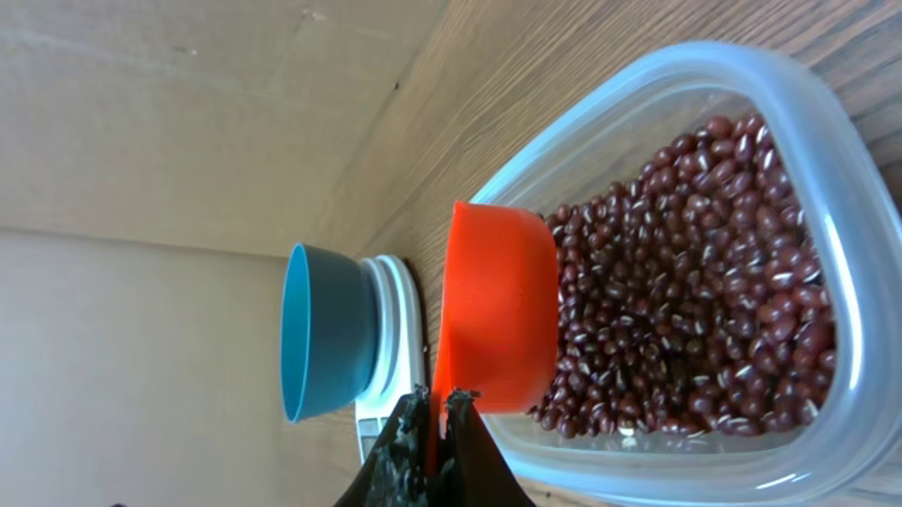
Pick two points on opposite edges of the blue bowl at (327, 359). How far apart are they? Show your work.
True size ~ 14.2 cm
Edges: (328, 251), (328, 411)
Apparent size = 411 - 251 = 160 px
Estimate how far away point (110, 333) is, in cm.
101.4
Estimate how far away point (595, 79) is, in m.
0.252
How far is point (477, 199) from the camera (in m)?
0.200
